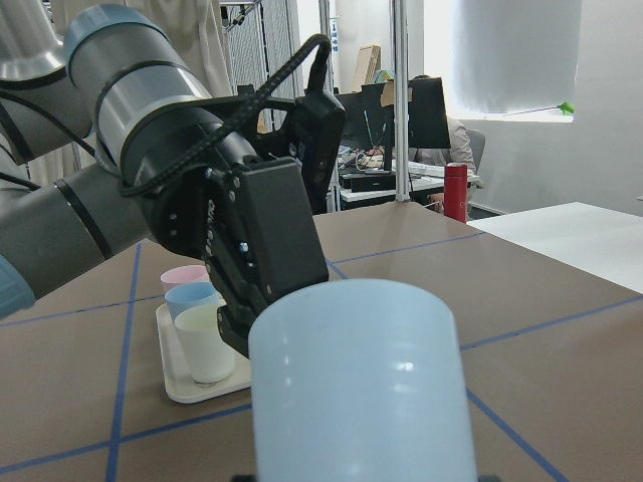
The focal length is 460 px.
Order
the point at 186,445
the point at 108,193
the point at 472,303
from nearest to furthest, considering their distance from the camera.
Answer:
the point at 108,193
the point at 186,445
the point at 472,303

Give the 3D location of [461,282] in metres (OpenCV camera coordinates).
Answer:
(0.254, 0.079, 0.848)

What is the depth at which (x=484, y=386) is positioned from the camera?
55.8 centimetres

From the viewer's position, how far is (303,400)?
0.148 meters

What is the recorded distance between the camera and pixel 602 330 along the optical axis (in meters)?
0.655

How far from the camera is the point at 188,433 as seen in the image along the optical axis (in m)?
0.518

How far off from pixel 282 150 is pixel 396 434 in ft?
0.778

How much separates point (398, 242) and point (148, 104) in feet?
2.813

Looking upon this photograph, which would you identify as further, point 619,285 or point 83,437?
point 619,285

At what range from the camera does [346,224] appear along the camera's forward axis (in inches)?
50.13

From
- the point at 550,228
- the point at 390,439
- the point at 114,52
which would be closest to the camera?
the point at 390,439

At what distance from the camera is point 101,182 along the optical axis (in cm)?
34.6

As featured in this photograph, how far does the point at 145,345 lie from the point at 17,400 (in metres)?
0.174

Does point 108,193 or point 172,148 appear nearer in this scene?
point 172,148

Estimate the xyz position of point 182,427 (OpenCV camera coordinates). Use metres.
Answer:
(-0.160, 0.215, 0.530)

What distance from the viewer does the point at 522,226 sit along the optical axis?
1.459m

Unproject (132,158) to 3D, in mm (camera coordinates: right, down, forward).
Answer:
(-117, -50, 284)

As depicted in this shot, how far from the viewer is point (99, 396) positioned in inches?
23.54

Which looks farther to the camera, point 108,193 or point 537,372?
point 537,372

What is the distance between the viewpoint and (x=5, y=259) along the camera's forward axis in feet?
1.015

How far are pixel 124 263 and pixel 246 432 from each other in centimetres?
71.6

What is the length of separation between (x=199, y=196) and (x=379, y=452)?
18.2cm

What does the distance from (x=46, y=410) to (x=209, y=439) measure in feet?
0.764
